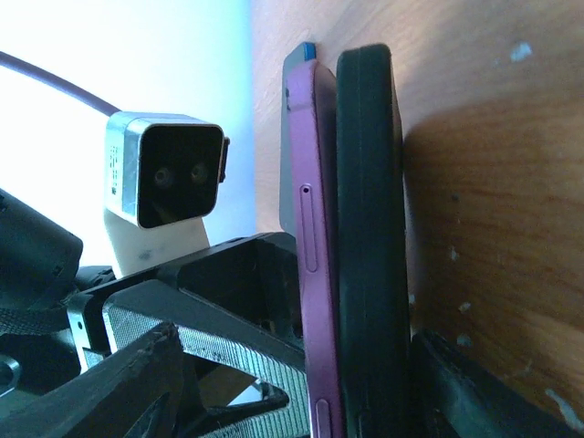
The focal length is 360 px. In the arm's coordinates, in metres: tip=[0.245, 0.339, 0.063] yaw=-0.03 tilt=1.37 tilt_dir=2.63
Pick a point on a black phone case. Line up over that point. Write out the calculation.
Black phone case: pixel (374, 318)
Where the gripper would land: (473, 323)
Gap right in the image ≈ 0.023 m (measured in the arm's xy plane; from this camera angle, the point appears left of the landing spot)
Gap up in the image ≈ 0.011 m
Image right, in the arm's axes = (cos(yaw), sin(yaw)) = (cos(-0.03), sin(-0.03)) = (1.000, -0.030)
Image up, in the arm's axes = (-sin(yaw), cos(yaw)) = (0.030, 1.000)
Move = gap right × image right + gap up × image up = 0.023 × (1.000, -0.030) + 0.011 × (0.030, 1.000) = (0.023, 0.010) m
Target = tip + move = (0.245, 0.339) + (0.023, 0.010) = (0.268, 0.349) m
Distance to move = √(0.023² + 0.010²) = 0.025 m
Lined up already (within 0.02 m)? 0.025 ≥ 0.02, so no
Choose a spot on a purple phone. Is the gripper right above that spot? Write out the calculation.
Purple phone: pixel (311, 84)
Where the gripper would land: (473, 323)
Gap right in the image ≈ 0.010 m (measured in the arm's xy plane; from this camera angle, the point appears left of the landing spot)
Gap up in the image ≈ 0.064 m
Image right, in the arm's axes = (cos(yaw), sin(yaw)) = (cos(-0.03), sin(-0.03)) = (1.000, -0.030)
Image up, in the arm's axes = (-sin(yaw), cos(yaw)) = (0.030, 1.000)
Move = gap right × image right + gap up × image up = 0.010 × (1.000, -0.030) + 0.064 × (0.030, 1.000) = (0.012, 0.064) m
Target = tip + move = (0.245, 0.339) + (0.012, 0.064) = (0.257, 0.403) m
Distance to move = √(0.012² + 0.064²) = 0.065 m
Lined up (within 0.02 m)? 0.065 ≥ 0.02, so no
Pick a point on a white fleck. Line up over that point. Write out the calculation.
White fleck: pixel (522, 50)
Where the gripper would land: (473, 323)
Gap right in the image ≈ 0.020 m
Gap up in the image ≈ 0.073 m
Image right, in the arm's axes = (cos(yaw), sin(yaw)) = (cos(-0.03), sin(-0.03)) = (1.000, -0.030)
Image up, in the arm's axes = (-sin(yaw), cos(yaw)) = (0.030, 1.000)
Move = gap right × image right + gap up × image up = 0.020 × (1.000, -0.030) + 0.073 × (0.030, 1.000) = (0.022, 0.072) m
Target = tip + move = (0.245, 0.339) + (0.022, 0.072) = (0.267, 0.411) m
Distance to move = √(0.022² + 0.072²) = 0.075 m
Lined up already (within 0.02 m)? 0.075 ≥ 0.02, so no
